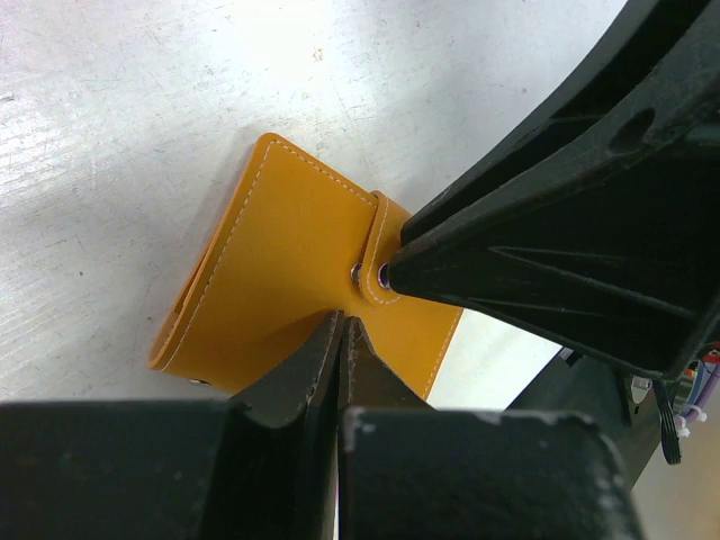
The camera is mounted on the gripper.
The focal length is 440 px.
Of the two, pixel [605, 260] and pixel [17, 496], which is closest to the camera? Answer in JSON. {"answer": "pixel [17, 496]"}
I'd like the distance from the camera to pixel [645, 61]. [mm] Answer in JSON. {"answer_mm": 98}
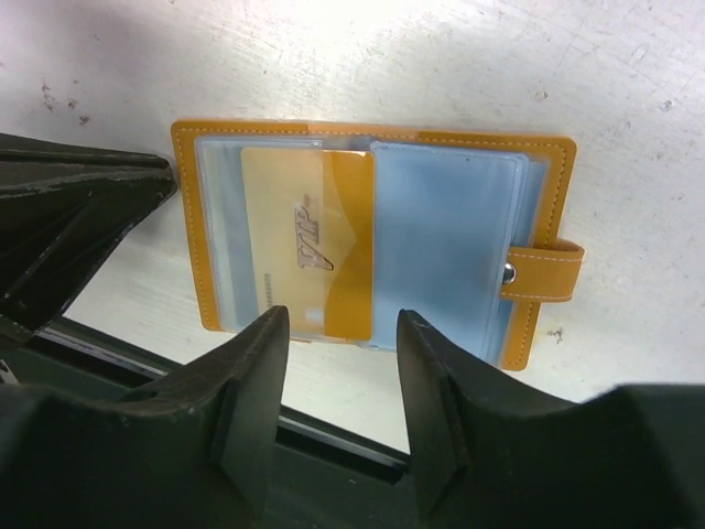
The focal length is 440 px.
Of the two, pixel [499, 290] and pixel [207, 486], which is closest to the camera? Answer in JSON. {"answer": "pixel [207, 486]"}
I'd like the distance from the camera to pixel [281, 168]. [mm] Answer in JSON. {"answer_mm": 174}
